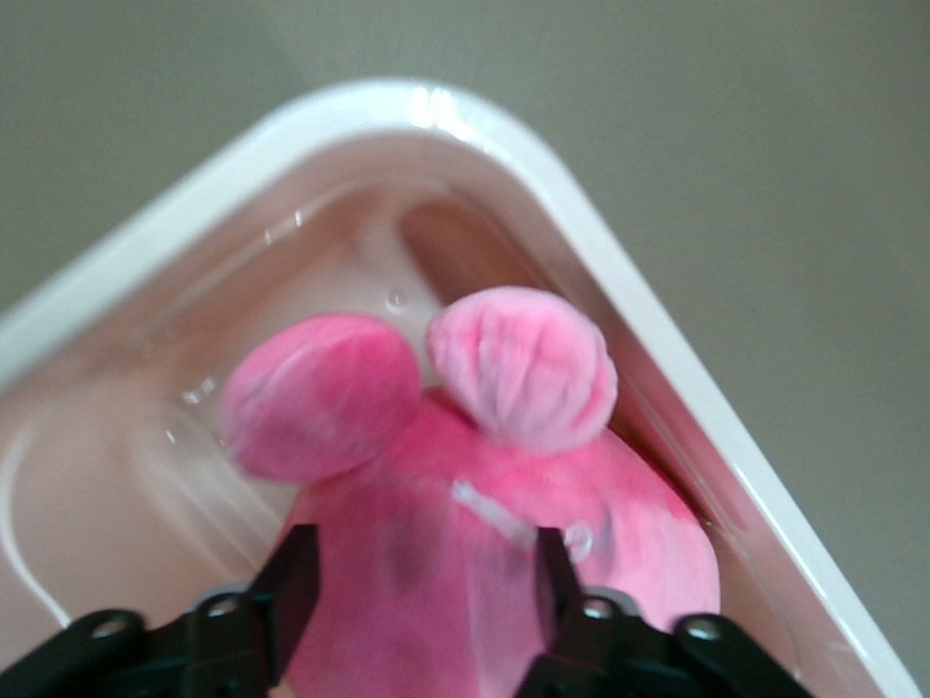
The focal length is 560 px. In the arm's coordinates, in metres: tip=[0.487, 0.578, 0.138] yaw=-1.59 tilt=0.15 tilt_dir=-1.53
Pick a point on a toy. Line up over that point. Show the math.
Toy: at (480, 509)
Going straight down, the gripper lands at: (431, 556)
Offset right in the image ≈ 0.016 m
Offset up in the image ≈ 0.011 m
Image right, in the arm's axes = (cos(yaw), sin(yaw)) = (cos(-1.59), sin(-1.59)) = (-0.019, -1.000)
Image up, in the arm's axes = (-sin(yaw), cos(yaw)) = (1.000, -0.019)
Move = offset right · image right + offset up · image up = 0.016 · (-0.019, -1.000) + 0.011 · (1.000, -0.019) = (0.011, -0.016) m
New position = tip + move = (0.487, 0.578) + (0.011, -0.016) = (0.498, 0.562) m
Distance to move = √(0.011² + (-0.016)²) = 0.019 m
Lined up to begin with (within 0.02 m)? 0.019 < 0.02, so yes
